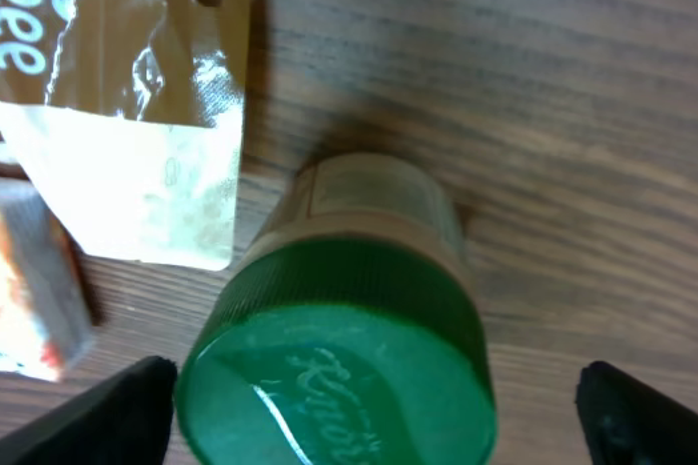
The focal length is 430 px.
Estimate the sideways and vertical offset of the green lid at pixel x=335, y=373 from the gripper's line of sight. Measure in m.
Left by 0.009 metres, then up by 0.015 metres.
